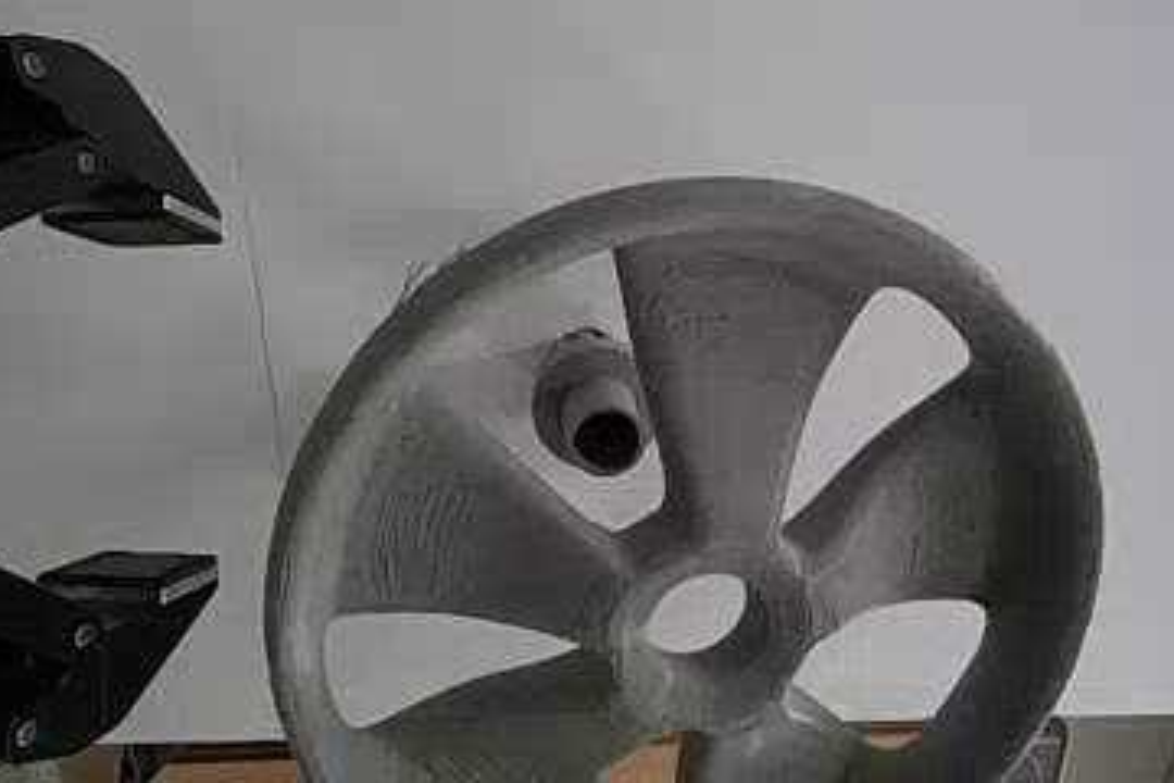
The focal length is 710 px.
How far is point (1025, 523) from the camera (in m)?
0.256
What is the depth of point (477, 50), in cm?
38.0
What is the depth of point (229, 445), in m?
0.455
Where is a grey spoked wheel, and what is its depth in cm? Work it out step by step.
Pixel: (425, 530)
Endpoints: (291, 479), (1097, 479)
Span in the image = 1097 - 291 = 806 px
True span ≈ 26.2 cm
Depth = focal length · true span / span in the image = 710 · 26.2 / 806 = 23.1 cm
